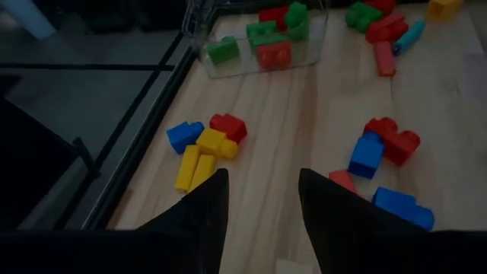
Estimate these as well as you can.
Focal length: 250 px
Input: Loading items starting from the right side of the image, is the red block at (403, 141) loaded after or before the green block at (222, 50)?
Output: Before
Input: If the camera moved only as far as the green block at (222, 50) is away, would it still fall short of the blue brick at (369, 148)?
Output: No
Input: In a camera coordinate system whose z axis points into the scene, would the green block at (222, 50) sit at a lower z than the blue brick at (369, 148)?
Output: No
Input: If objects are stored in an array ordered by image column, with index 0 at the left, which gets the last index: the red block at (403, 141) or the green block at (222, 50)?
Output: The red block
